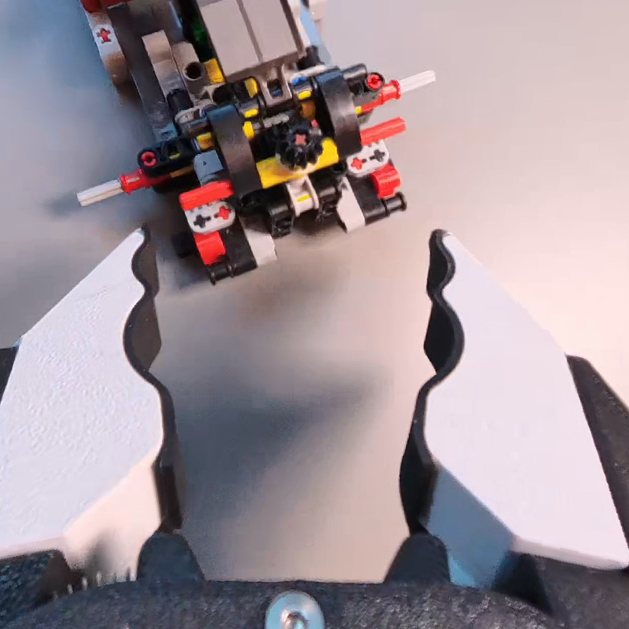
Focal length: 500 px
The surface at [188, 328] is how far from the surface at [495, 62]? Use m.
0.165 m
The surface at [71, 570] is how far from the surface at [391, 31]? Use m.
0.212 m
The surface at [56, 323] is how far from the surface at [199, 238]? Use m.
0.070 m
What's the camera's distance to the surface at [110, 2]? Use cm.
15.4 cm
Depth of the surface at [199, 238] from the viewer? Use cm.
15.8 cm
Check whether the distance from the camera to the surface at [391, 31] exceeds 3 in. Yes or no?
Yes
